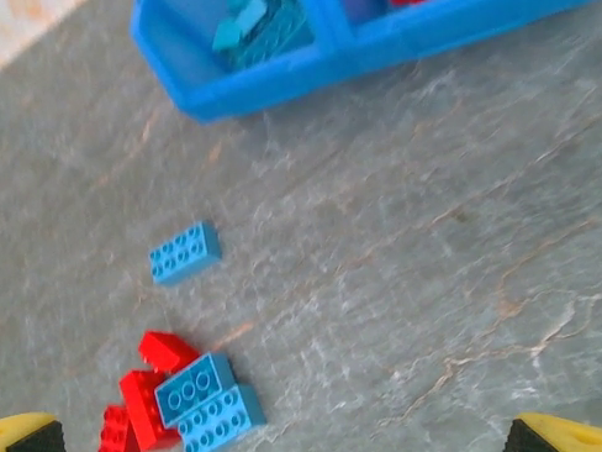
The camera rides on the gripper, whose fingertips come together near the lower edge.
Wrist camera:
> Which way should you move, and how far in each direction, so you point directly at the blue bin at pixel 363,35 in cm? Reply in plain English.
In the wrist camera view, aligning the jaws with the blue bin takes a move of 5.3 cm to the right and 6.3 cm up.
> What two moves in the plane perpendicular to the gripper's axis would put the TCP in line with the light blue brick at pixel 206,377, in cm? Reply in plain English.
The in-plane displacement from the gripper axis to the light blue brick at pixel 206,377 amounts to 5.8 cm to the left and 17.6 cm down.
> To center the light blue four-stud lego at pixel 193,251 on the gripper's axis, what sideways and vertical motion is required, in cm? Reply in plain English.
The in-plane displacement from the gripper axis to the light blue four-stud lego at pixel 193,251 amounts to 7.4 cm to the left and 10.3 cm down.
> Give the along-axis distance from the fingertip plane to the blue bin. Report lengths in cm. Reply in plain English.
To be level with the blue bin, the gripper must still advance 27.7 cm.
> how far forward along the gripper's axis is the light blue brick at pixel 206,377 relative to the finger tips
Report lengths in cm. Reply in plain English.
The fingertips would come level with the light blue brick at pixel 206,377 after a forward move of 22.3 cm.
